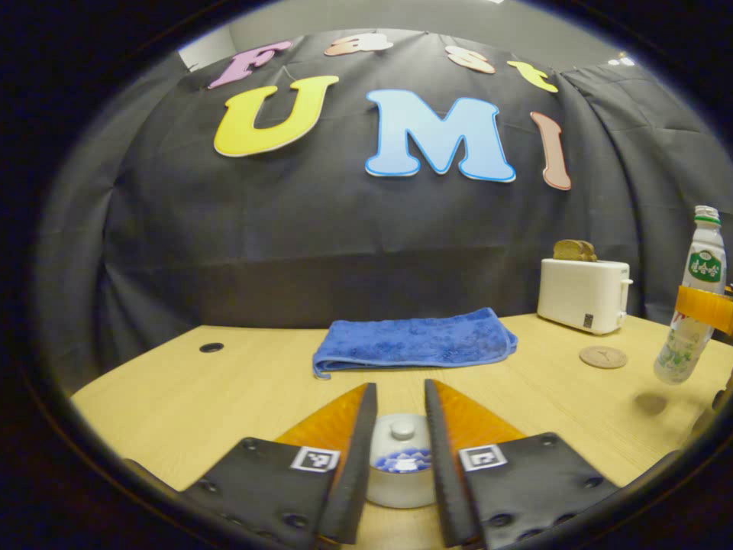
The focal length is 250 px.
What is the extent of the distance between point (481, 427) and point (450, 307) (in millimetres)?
493

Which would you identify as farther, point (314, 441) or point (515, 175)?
point (515, 175)

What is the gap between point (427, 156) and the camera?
1.654 feet

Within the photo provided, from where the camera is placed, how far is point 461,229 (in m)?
0.520

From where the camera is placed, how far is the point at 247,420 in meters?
0.216

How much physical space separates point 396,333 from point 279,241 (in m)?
0.342

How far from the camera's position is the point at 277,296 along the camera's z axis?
1.812 ft

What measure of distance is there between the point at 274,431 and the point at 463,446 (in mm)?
231

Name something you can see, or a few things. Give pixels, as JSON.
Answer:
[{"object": "lidded teapot", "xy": [399, 470]}]

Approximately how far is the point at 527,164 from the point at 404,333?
61.1 centimetres

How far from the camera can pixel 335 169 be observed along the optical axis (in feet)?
1.674

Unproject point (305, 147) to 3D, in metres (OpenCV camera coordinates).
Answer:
(-0.158, -0.349, 0.506)

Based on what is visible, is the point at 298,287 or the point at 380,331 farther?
the point at 298,287

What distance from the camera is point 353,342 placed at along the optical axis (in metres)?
0.389

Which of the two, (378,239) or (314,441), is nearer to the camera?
(314,441)

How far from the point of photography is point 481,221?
518 mm

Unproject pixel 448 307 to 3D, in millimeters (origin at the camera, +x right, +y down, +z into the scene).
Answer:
(192, 87, 545)

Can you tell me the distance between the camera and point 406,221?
1.705ft
